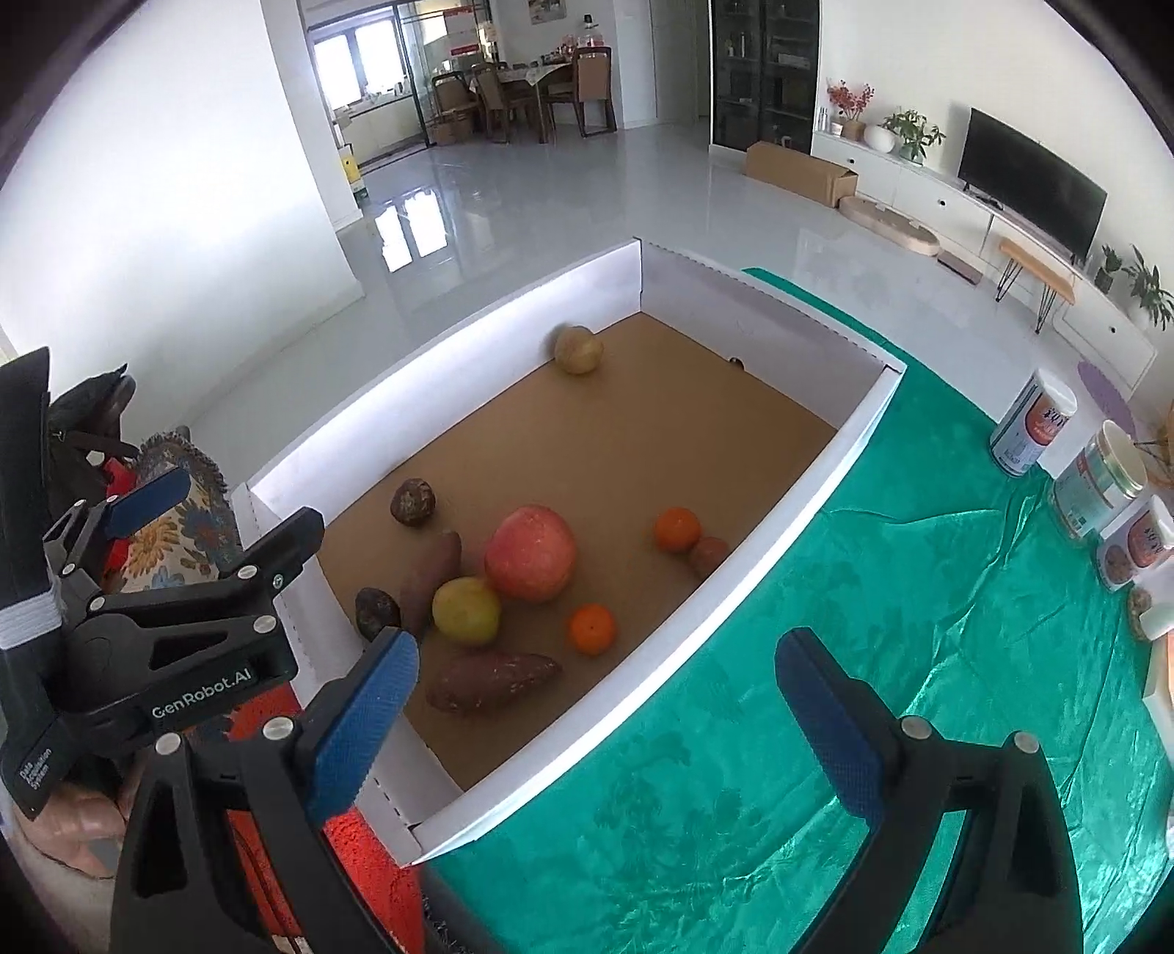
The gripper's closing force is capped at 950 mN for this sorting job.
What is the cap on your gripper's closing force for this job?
950 mN

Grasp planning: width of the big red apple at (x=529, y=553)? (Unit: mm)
Somewhere near 56 millimetres.

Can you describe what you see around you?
A shallow box with white walls and a brown base holds assorted fruit and vegetables, next to a shiny green cloth with some containers on it. Black gripper parts with blue pads are in the foreground. Behind them is a bright room with a glossy floor, a low white cabinet and a dining table with chairs.

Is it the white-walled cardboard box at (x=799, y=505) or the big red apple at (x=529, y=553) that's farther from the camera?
The big red apple is farther.

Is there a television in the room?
Yes, there is.

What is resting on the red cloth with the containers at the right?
The cloth under the containers at the right is green, not red.

